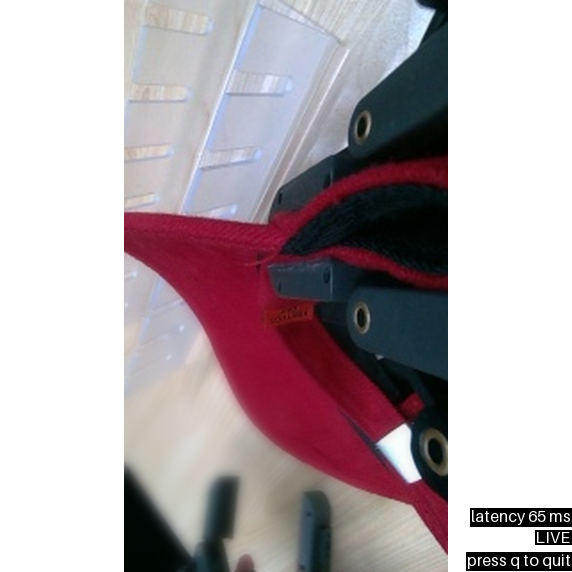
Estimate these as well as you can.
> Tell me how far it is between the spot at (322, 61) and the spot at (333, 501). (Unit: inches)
11.8 inches
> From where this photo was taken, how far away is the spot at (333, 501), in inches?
11.6 inches
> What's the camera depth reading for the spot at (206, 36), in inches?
8.5 inches
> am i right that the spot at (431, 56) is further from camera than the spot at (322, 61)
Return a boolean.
false
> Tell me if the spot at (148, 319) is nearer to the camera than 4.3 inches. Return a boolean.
false
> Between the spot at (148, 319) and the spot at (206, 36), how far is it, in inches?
7.0 inches
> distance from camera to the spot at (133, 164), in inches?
9.6 inches
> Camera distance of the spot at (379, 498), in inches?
10.5 inches
